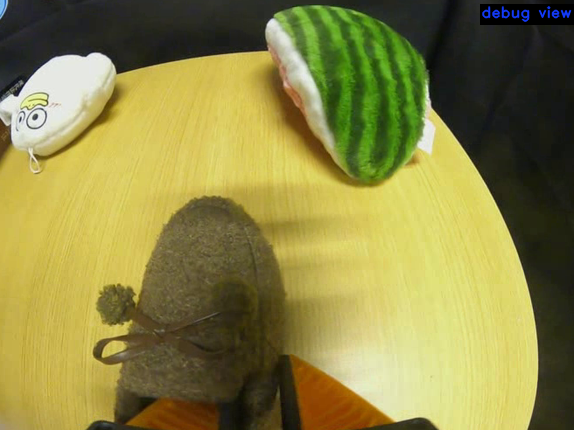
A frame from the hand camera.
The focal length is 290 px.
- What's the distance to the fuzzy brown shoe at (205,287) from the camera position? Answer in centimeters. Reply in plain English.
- Somewhere near 12.2 centimeters.
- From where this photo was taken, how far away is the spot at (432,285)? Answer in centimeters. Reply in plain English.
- Its depth is about 19.0 centimeters.
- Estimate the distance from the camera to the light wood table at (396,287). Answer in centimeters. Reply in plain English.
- Roughly 19.0 centimeters.
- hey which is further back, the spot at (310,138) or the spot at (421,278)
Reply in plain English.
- Looks like the spot at (310,138).
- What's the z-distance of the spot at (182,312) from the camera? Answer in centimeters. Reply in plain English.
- The spot at (182,312) sits about 11.2 centimeters away.
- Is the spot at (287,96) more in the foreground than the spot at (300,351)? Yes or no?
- no
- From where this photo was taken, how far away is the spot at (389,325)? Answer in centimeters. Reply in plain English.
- It's roughly 17.4 centimeters from the lens.
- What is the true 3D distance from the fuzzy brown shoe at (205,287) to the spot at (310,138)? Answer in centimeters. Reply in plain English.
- Looks like 21.7 centimeters.
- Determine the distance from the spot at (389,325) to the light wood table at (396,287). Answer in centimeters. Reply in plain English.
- That's roughly 3.2 centimeters.
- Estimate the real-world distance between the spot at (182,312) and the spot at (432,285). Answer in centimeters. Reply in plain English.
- It comes to 17.4 centimeters.
